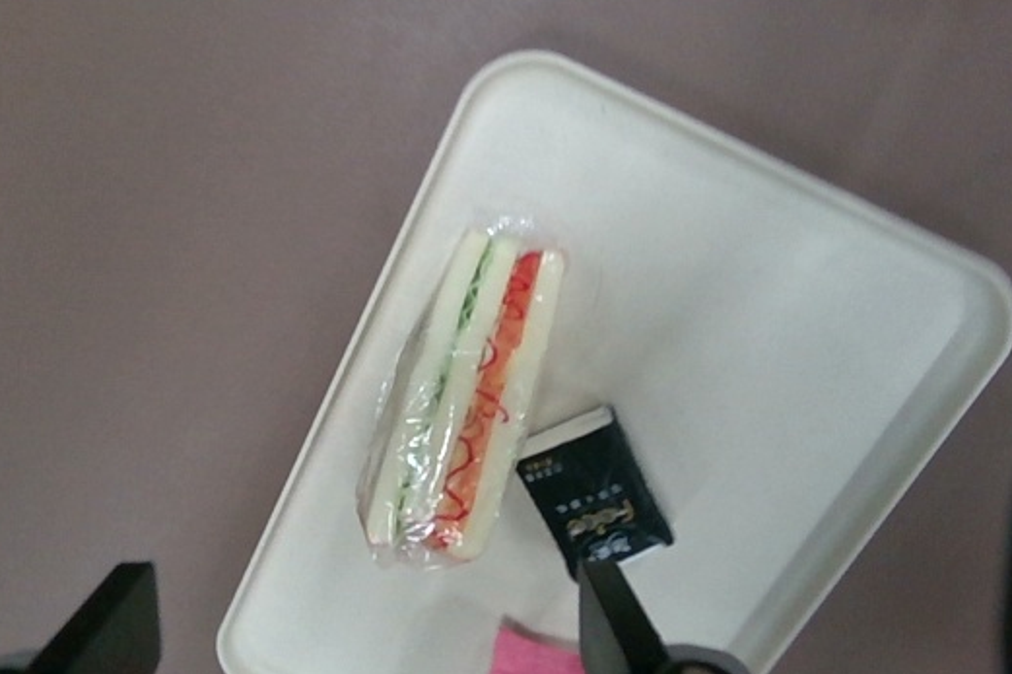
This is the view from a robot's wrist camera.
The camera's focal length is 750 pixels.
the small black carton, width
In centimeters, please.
It measures about 5.0 centimetres.
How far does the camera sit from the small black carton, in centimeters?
About 34.4 centimetres from the camera.
